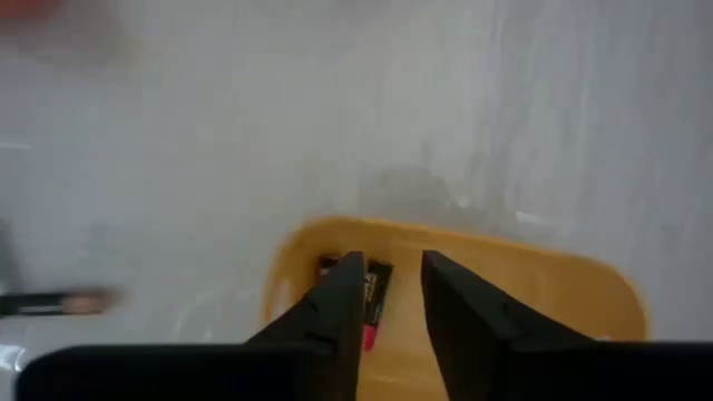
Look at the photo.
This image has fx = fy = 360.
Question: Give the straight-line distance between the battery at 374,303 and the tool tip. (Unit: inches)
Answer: 4.2 inches

